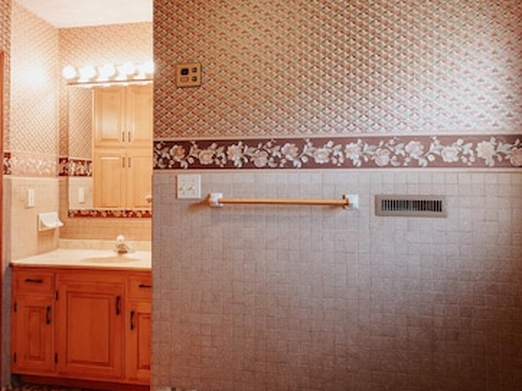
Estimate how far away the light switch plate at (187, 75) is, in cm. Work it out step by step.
Endpoints: (175, 75), (202, 75)
True size ≈ 13.1 cm
Size in the image = 202 - 175 = 27 px
Focal length ≈ 440 px
Distance = focal length * true size / size in the image = 440 * 13.1 / 27 = 213.5 cm
